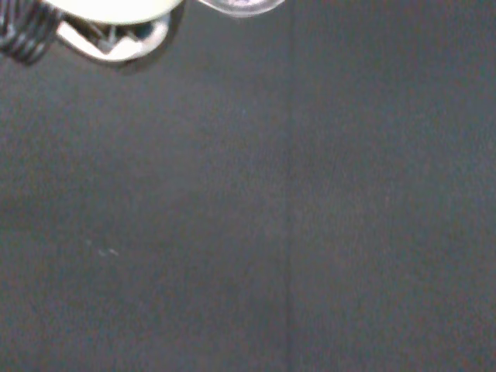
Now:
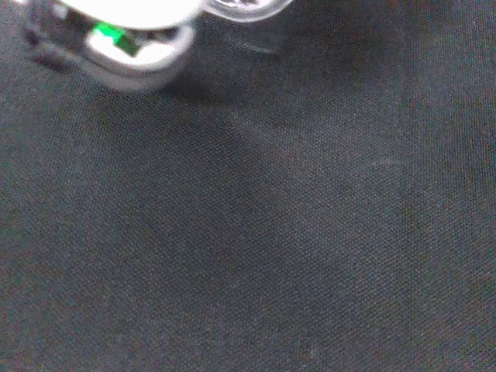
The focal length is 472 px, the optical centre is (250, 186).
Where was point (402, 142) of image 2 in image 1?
[291, 188]
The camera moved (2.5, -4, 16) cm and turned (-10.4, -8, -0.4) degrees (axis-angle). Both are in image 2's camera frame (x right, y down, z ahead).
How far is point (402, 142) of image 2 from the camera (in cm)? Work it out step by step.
Same point in image 1: (291, 188)
Lens distortion: small
Without the rotation = (291, 188) rotated by (10.4, 8, 0.4) degrees = (360, 101)
Parallax in x = 360 − 402 = -42 px
Pixels from centre = 360 − 250 = 110 px
Depth = (focal length × move right − pixels from centre × move ahead) ÷ parallax = (472 × 2.5 − 110 × 16) ÷ (-42) = (1180 − 1760) ÷ (-42) = -580 ÷ (-42) = 13.8 cm
